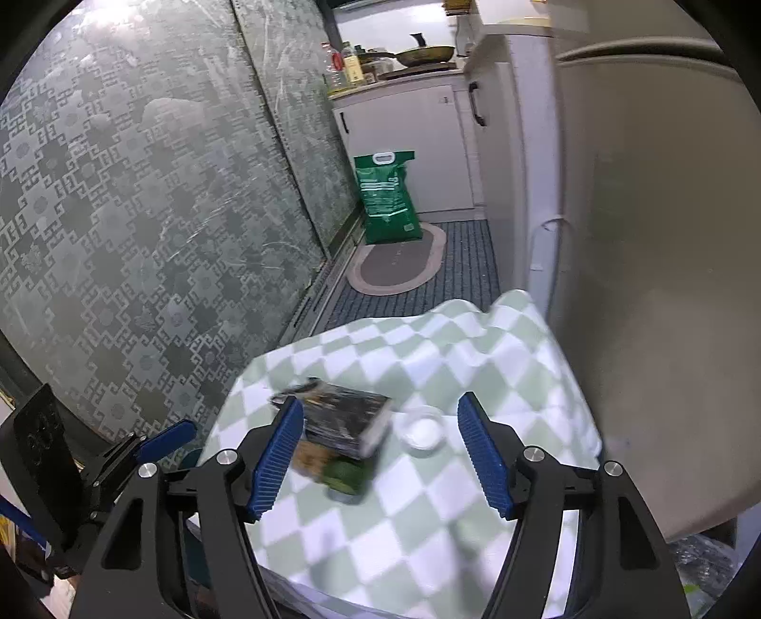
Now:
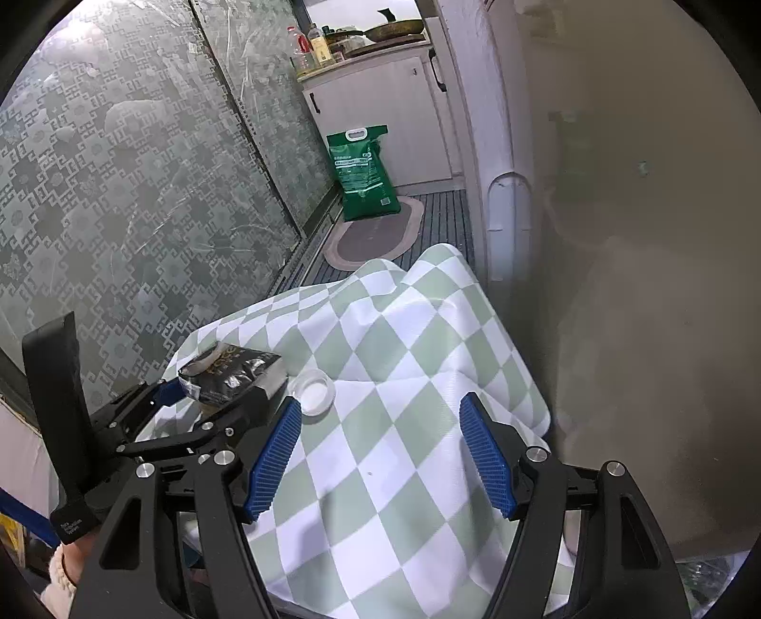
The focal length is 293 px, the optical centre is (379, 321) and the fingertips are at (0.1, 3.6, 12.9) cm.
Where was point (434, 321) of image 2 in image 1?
[531, 364]
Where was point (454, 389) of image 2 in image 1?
[558, 422]
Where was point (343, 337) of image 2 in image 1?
[453, 376]
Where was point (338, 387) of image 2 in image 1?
[451, 423]
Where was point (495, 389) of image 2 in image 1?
[576, 421]
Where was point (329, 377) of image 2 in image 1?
[442, 413]
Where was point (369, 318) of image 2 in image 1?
[476, 359]
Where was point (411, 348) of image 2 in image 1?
[515, 387]
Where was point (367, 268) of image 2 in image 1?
[451, 308]
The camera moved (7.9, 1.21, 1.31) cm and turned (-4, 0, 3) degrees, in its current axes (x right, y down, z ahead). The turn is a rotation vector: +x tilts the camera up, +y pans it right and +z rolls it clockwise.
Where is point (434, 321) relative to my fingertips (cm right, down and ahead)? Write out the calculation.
In image 1: (531, 364)
Lens distortion: too large to triangulate
Depth ≈ 18.2 cm
Right of the camera = (x − centre x) × depth / focal length = (434 − 379) × 18.2 / 293 = 3.4 cm
Down from the camera = (y − centre y) × depth / focal length = (321 − 321) × 18.2 / 293 = 0.0 cm
From the fingertips = (right, down, depth) − fingertips = (3.4, 0.0, 18.2) − (0.1, 3.6, 12.9) = (3.3, -3.6, 5.3) cm
Between the fingers? no
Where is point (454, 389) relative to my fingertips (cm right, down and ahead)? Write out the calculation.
In image 1: (558, 422)
Lens distortion: too large to triangulate
Depth ≈ 14.4 cm
Right of the camera ≈ 3.9 cm
Down from the camera ≈ 3.5 cm
From the fingertips = (right, down, depth) − fingertips = (3.9, 3.5, 14.4) − (0.1, 3.6, 12.9) = (3.8, -0.1, 1.5) cm
Between the fingers? maybe
